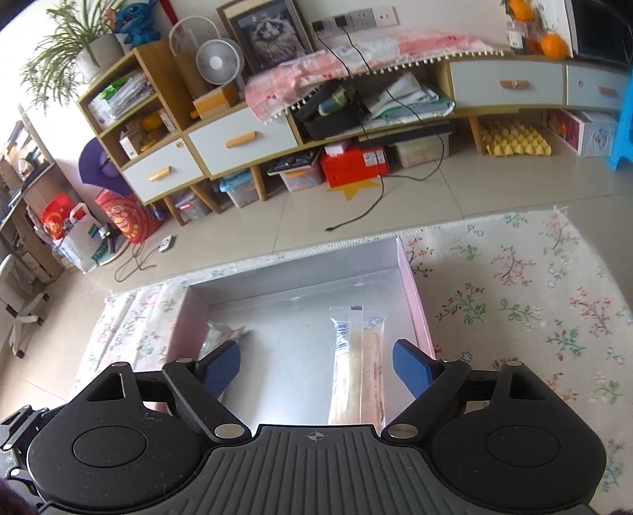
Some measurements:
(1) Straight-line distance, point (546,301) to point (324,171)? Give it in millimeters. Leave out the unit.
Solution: 977
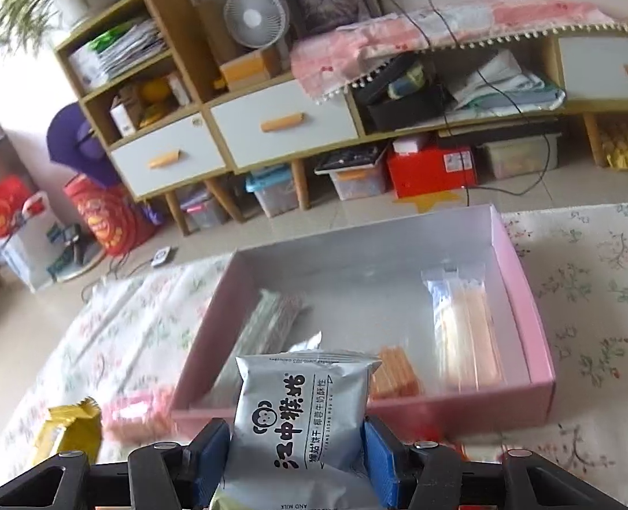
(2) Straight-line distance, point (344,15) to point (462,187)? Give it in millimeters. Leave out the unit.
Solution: 603
